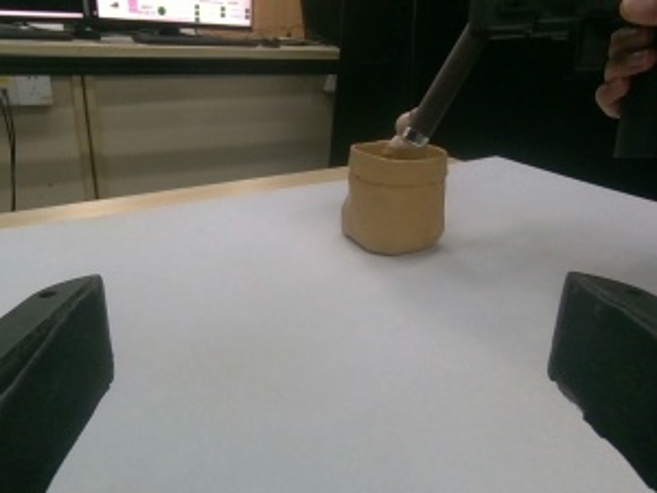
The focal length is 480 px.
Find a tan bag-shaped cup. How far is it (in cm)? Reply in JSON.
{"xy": [393, 204], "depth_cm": 35.7}
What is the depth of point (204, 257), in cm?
35.6
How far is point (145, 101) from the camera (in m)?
1.437
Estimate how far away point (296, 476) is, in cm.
19.2
